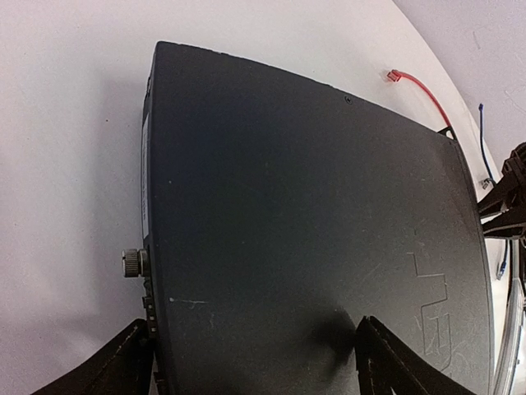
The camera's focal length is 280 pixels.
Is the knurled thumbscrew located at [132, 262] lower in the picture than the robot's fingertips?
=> No.
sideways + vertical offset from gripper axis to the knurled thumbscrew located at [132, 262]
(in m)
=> Left: 0.041 metres, up: 0.030 metres.
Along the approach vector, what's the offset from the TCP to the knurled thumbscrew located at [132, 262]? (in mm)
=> 6 millimetres.
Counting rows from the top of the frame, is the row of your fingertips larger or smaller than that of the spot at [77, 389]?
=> Smaller.
